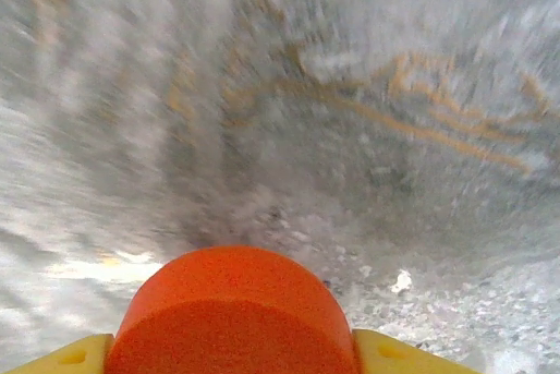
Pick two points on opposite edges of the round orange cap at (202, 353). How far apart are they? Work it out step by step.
Physical span ≈ 4.5 cm
Edges: (110, 353), (353, 353)
Span in pixels = 353 - 110 = 243 px
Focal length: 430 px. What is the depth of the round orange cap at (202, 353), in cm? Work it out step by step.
Depth = focal length * physical span / span in pixels = 430 * 4.5 / 243 = 8.0 cm
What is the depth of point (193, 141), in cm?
9.9
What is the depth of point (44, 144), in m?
0.10
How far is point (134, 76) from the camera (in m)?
0.10
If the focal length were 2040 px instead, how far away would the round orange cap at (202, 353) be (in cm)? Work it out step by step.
Depth = focal length * physical span / span in pixels = 2040 * 4.5 / 243 = 37.8 cm
